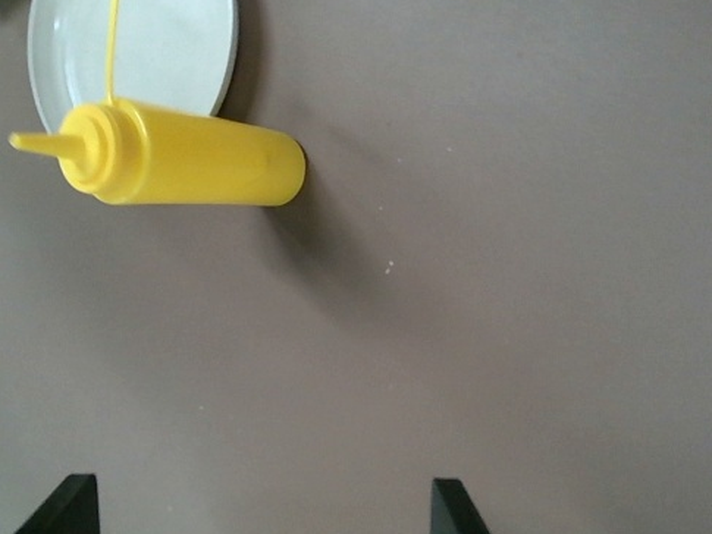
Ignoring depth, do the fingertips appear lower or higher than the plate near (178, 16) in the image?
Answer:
lower
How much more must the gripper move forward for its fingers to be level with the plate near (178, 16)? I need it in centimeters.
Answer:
25.5
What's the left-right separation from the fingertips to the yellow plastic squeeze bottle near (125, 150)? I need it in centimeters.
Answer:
6.5 left
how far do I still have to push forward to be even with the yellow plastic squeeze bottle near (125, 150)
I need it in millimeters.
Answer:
88
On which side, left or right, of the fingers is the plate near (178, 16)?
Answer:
left
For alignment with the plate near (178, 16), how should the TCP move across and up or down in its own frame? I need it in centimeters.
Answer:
7.6 left and 21.7 up
